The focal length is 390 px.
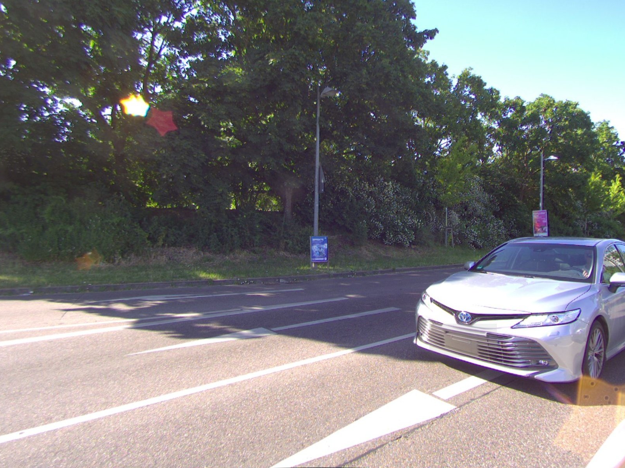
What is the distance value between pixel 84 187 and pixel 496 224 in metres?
24.4

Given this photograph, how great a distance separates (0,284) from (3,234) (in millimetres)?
3086

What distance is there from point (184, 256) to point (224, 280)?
3040 millimetres

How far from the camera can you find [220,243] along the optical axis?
47.3 feet

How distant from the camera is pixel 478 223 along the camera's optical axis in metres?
24.6

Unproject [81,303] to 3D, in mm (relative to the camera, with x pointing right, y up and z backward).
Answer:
(-4600, -1342, -7898)

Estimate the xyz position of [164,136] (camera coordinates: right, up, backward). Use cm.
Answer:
(-449, 286, -1189)

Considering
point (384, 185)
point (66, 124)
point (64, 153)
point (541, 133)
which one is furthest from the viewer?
point (541, 133)

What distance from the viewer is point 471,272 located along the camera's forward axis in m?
5.00

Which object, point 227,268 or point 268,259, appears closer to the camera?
point 227,268

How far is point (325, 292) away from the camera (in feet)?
30.8

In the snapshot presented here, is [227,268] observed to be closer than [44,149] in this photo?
Yes

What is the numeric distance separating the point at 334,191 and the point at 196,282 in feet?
34.6

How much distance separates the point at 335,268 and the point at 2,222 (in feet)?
34.4

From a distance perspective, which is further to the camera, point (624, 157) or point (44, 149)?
point (624, 157)

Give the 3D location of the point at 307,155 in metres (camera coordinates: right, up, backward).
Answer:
(-0.20, 3.01, -15.28)

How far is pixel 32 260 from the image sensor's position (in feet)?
37.6

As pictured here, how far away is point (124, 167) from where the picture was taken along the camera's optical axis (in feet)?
57.6

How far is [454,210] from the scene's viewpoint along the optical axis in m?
25.2

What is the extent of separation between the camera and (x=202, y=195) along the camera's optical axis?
1331 centimetres

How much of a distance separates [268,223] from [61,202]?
752 centimetres

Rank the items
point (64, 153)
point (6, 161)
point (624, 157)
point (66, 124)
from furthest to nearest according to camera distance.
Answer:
point (624, 157)
point (64, 153)
point (6, 161)
point (66, 124)

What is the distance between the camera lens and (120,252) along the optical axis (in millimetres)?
12620
